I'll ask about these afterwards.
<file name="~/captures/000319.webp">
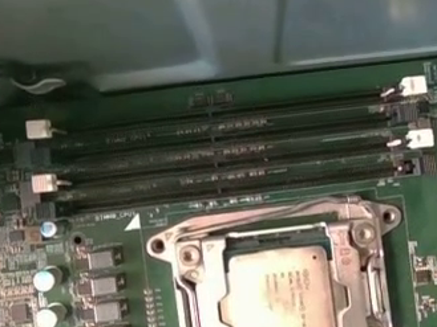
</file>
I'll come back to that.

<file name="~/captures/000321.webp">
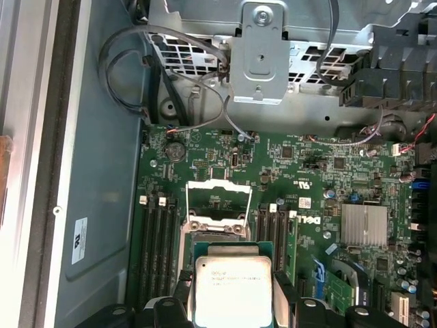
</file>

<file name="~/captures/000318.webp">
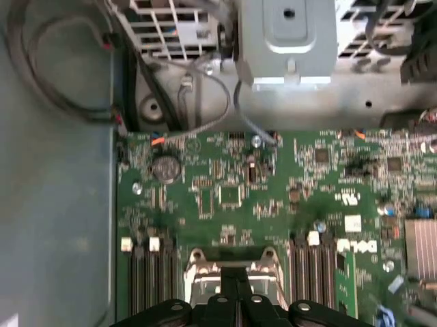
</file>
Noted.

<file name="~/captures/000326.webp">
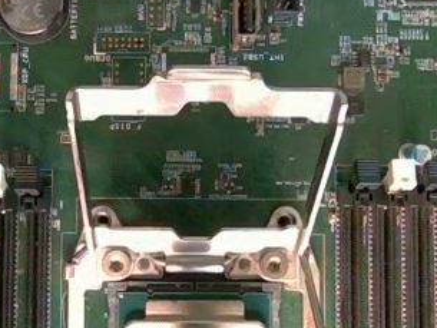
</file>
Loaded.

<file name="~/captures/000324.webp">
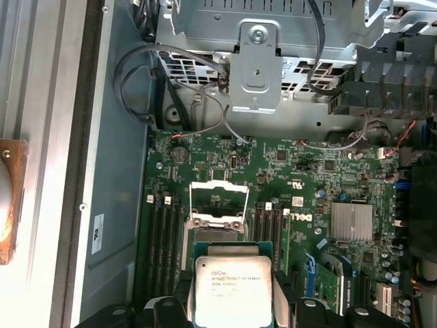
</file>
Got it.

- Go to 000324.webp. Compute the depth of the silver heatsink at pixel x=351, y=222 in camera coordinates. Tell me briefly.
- That's 31.1 cm.
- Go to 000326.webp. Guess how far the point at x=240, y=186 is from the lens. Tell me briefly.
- 17.6 cm from the camera.
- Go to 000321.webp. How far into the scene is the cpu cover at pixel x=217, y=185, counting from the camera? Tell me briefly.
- 29.7 cm.
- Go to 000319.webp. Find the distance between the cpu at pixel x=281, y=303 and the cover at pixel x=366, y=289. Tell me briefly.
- approx 3.5 cm
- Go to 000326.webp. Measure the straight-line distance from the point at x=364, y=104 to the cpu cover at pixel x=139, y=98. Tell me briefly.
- That's roughly 8.5 cm.
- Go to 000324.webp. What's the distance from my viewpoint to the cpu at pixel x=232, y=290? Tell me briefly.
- Roughly 14.6 cm.
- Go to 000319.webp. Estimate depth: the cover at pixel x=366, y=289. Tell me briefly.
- 20.2 cm, roughly.
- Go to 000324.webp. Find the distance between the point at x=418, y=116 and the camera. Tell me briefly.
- Roughly 26.9 cm from the viewpoint.
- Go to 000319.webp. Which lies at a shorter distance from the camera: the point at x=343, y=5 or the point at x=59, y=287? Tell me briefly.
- The nearer one is the point at x=343, y=5.
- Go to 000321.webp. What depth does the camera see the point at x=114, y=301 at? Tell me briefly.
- Depth: 27.2 cm.
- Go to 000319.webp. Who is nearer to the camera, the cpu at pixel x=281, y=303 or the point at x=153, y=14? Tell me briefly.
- The point at x=153, y=14 is the nearer one.
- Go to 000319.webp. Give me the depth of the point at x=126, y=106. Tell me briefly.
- The camera is 22.1 cm from the point at x=126, y=106.
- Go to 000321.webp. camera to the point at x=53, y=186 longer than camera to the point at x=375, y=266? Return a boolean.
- false
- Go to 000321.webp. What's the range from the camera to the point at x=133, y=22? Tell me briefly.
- It's 23.8 cm away.
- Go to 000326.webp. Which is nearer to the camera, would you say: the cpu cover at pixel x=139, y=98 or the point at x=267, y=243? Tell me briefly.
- The cpu cover at pixel x=139, y=98 sits closer.
